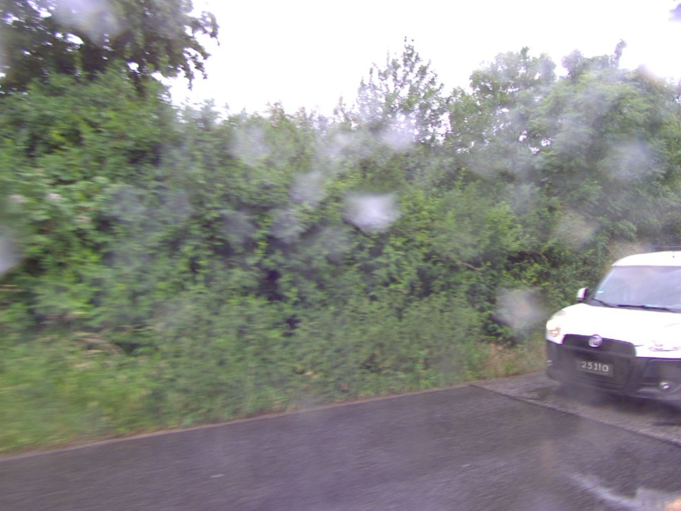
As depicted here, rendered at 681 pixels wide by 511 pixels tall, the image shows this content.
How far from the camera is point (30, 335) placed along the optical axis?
16.2 feet

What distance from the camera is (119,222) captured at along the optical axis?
218 inches

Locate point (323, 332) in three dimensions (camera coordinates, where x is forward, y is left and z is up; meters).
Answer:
(5.86, 0.20, -0.88)

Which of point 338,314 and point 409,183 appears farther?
point 409,183

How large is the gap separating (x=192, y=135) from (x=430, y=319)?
3851mm

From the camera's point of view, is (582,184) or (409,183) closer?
(409,183)

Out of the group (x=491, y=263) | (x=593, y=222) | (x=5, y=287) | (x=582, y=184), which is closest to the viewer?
(x=5, y=287)

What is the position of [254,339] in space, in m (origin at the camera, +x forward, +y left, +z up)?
(5.37, 0.94, -0.89)

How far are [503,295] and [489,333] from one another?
665 millimetres

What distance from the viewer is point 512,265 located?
29.6 feet

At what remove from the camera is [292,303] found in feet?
19.1

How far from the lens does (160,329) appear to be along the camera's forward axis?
16.2 ft

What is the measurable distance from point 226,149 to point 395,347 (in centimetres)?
331

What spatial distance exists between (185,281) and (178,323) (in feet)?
2.09

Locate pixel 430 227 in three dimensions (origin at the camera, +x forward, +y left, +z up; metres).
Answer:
(7.34, -1.33, 0.39)

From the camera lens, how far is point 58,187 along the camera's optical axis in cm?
550

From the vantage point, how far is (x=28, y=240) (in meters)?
4.96

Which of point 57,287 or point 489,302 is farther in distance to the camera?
point 489,302

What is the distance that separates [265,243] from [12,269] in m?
2.77

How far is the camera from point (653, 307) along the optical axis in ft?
18.2

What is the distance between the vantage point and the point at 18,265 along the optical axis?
16.1 feet

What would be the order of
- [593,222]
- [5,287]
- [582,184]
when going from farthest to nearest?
[593,222] → [582,184] → [5,287]

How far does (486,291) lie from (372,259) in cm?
245
